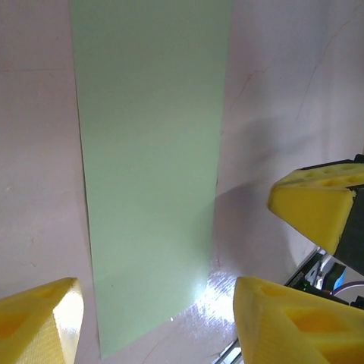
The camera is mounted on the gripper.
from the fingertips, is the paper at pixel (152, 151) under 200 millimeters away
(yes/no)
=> yes
